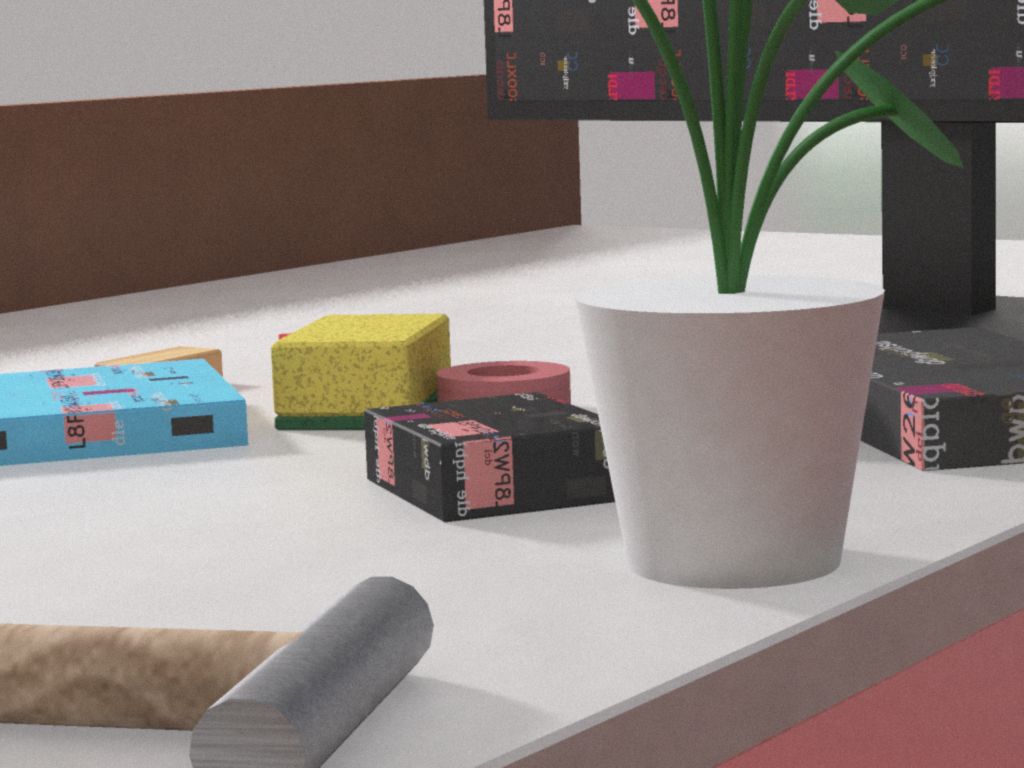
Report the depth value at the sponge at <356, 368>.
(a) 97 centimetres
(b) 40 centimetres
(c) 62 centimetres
(a) 97 centimetres
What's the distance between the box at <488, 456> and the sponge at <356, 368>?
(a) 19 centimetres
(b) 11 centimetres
(a) 19 centimetres
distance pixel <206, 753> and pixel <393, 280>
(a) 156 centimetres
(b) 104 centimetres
(b) 104 centimetres
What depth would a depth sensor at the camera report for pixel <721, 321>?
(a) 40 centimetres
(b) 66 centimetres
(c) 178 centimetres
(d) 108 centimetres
(b) 66 centimetres
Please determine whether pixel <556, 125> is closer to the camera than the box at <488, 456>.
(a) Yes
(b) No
(b) No
